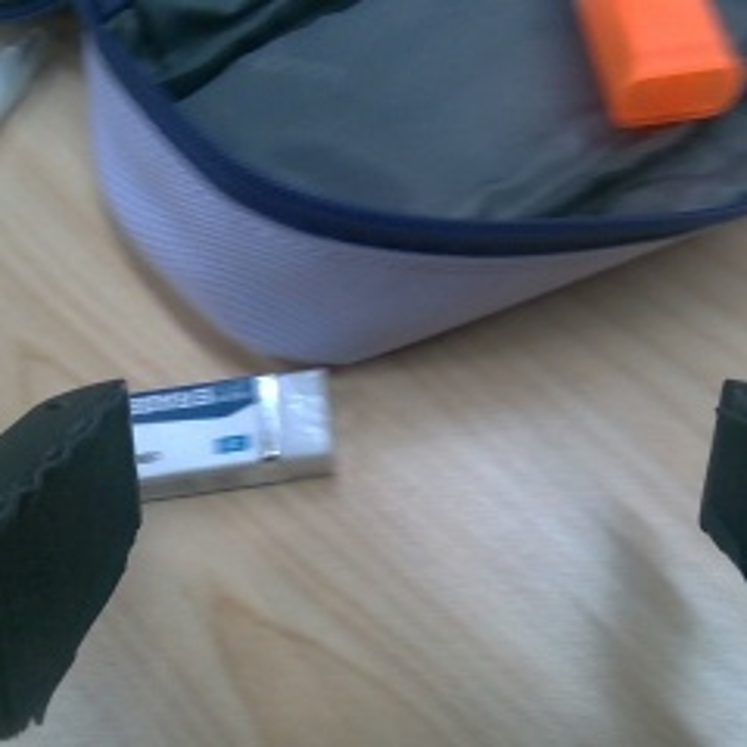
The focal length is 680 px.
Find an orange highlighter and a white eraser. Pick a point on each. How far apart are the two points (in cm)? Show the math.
Orange highlighter: pixel (670, 70), depth ≈ 13.3 cm
White eraser: pixel (231, 434), depth ≈ 12.1 cm
Difference across the image ≈ 11.0 cm
Depth difference = 13.3 - 12.1 = 1.2 cm
Total distance = √(difference across the image² + depth difference²) = √(11.0² + 1.2²) = 11.1 cm
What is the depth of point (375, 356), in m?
0.138
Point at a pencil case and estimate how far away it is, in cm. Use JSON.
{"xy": [371, 172], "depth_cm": 15.1}
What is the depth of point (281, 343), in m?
0.129
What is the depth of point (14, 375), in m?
0.144
